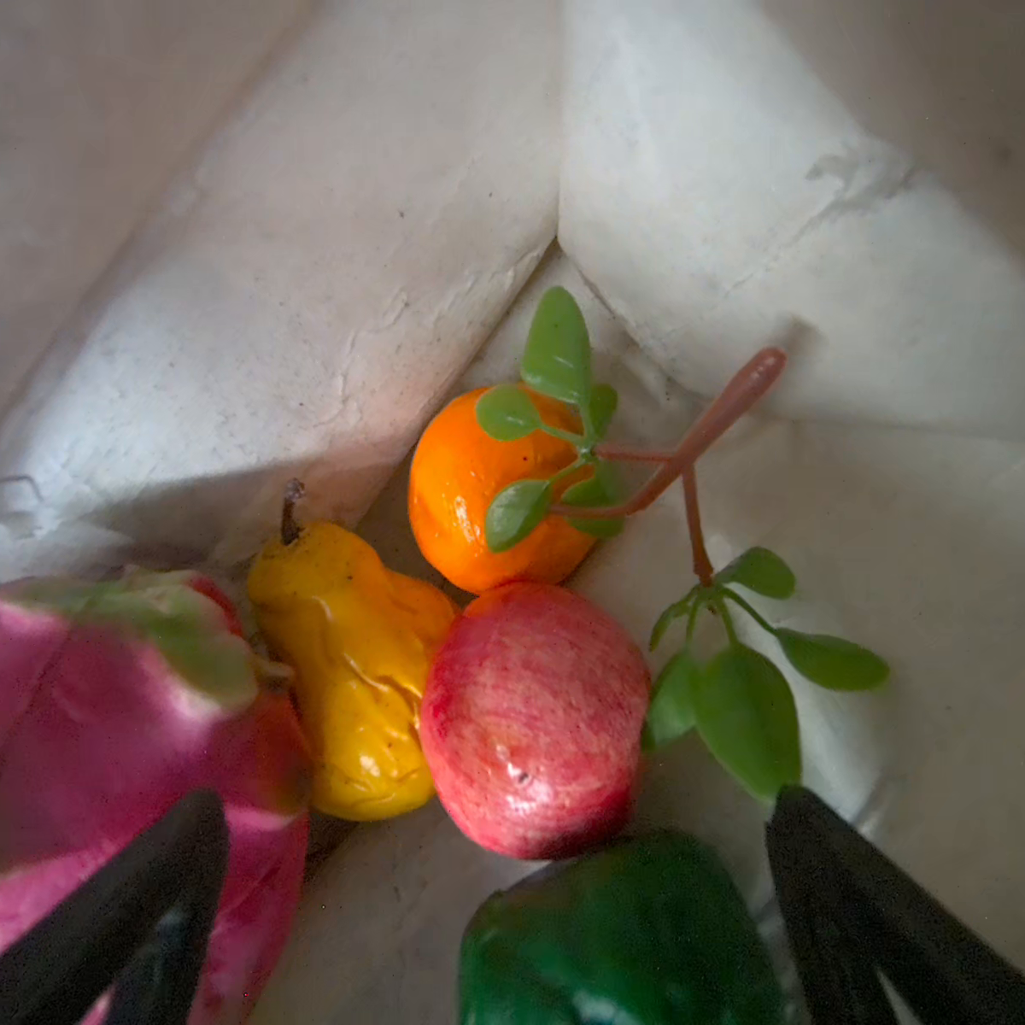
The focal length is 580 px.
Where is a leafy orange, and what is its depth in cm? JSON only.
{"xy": [467, 496], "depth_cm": 16.0}
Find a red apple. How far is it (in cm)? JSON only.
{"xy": [533, 718], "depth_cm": 12.5}
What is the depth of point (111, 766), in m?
0.110
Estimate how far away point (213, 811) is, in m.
0.092
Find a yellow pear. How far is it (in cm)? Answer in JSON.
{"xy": [360, 676], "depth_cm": 15.2}
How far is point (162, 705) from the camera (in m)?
0.117
